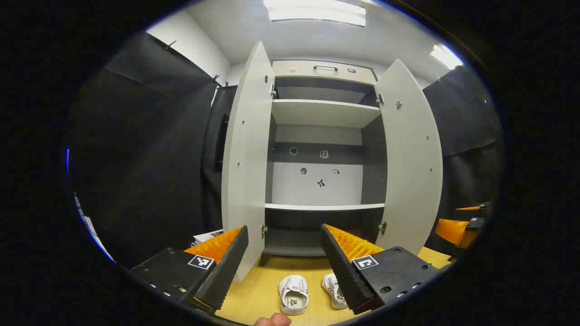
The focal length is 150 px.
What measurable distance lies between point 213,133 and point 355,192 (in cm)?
109.0

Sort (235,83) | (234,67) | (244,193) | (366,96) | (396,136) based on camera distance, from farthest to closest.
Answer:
(234,67) → (235,83) → (366,96) → (396,136) → (244,193)

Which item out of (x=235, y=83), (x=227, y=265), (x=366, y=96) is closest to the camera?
(x=227, y=265)

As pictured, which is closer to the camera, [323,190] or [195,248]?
[195,248]

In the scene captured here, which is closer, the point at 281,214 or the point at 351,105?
the point at 351,105

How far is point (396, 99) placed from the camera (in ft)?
1.219

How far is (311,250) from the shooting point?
447 millimetres

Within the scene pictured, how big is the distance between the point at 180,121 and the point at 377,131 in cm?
113.0

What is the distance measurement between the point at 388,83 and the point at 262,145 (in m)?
0.567

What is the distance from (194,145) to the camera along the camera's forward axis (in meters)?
0.853

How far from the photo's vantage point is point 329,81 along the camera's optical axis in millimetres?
558

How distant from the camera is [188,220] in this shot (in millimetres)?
724

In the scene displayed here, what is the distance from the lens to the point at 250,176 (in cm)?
32.3

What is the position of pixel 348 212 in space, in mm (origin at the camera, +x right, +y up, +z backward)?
(314, -283, -686)

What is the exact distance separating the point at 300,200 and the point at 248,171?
1.555 ft

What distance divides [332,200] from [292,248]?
0.366 metres

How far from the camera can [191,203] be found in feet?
2.590

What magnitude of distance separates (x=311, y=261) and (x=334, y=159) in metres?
0.589

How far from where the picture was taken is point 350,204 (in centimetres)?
72.2

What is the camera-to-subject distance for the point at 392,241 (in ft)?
1.123

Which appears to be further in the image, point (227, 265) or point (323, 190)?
point (323, 190)

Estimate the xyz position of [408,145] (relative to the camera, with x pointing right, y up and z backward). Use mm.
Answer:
(382, 73, -344)

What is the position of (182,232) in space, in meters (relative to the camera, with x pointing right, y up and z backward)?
(-0.683, -0.493, -0.649)
